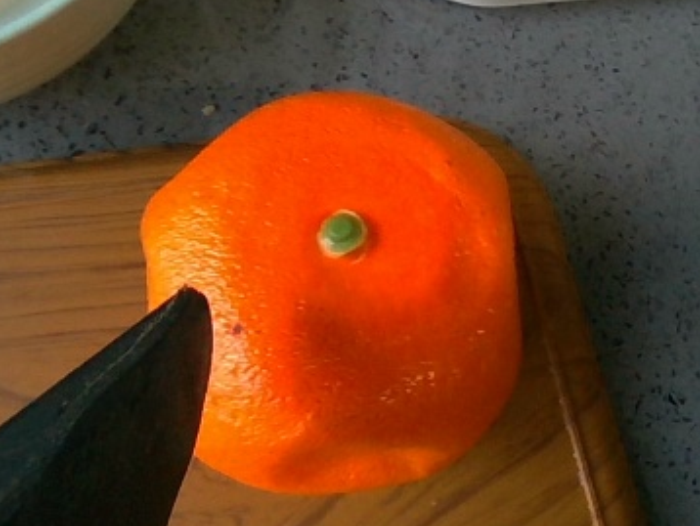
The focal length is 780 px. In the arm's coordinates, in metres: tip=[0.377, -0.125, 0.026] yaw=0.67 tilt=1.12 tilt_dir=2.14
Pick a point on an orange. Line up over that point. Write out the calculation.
Orange: pixel (343, 235)
Going straight down, the gripper lands at: (464, 381)
Offset right in the picture ≈ -0.021 m
Offset up in the picture ≈ 0.018 m
Picture right, in the arm's axes = (cos(yaw), sin(yaw)) = (cos(0.67), sin(0.67)) = (0.784, 0.621)
Picture up, in the arm's axes = (-sin(yaw), cos(yaw)) = (-0.621, 0.784)
Move = offset right × picture right + offset up × picture up = -0.021 × (0.784, 0.621) + 0.018 × (-0.621, 0.784) = (-0.028, 0.001) m
Goal = tip + move = (0.377, -0.125) + (-0.028, 0.001) = (0.349, -0.124) m
Length of the move = √((-0.028)² + 0.001²) = 0.028 m
Lined up to begin with (within 0.02 m)? 0.028 ≥ 0.02, so no
